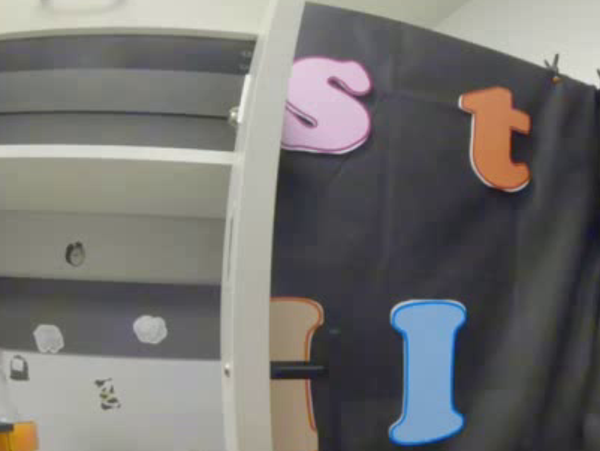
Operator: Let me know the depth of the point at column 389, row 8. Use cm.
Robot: 217.0
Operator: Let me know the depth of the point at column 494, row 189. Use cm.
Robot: 91.5
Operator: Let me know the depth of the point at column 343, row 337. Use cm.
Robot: 83.5
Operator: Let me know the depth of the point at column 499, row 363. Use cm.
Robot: 85.3
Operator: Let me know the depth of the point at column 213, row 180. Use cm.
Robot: 54.6
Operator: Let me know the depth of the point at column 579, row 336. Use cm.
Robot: 85.6
